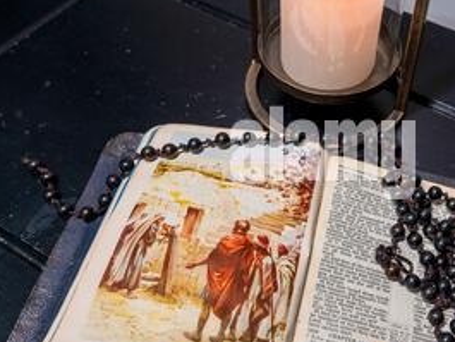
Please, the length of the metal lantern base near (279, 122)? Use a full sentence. Measured along its longest side, the metal lantern base near (279, 122) is about 10.7cm.
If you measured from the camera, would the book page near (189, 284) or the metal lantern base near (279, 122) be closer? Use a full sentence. Looking at the book page near (189, 284) and the metal lantern base near (279, 122), what sits nearer the lens is the book page.
